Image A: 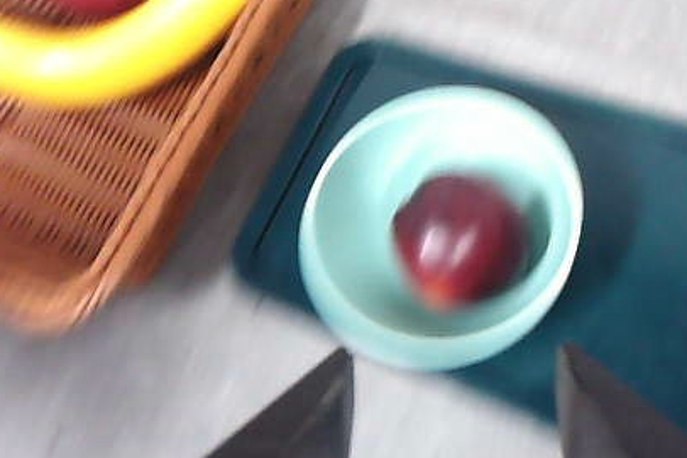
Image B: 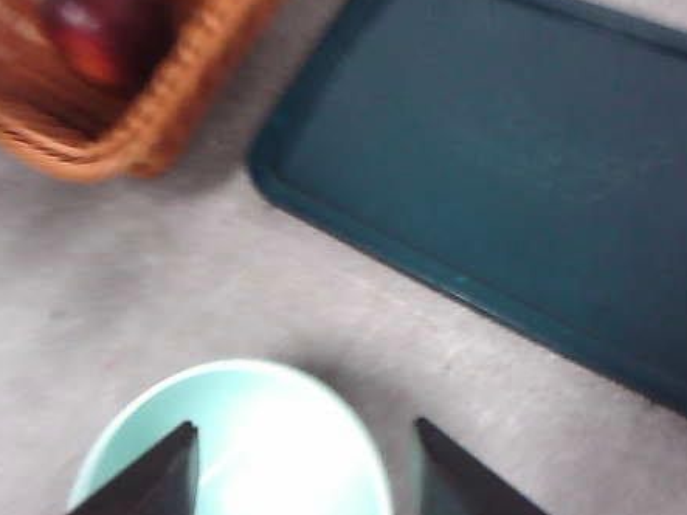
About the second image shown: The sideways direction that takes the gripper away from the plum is right.
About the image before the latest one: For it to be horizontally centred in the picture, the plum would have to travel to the left.
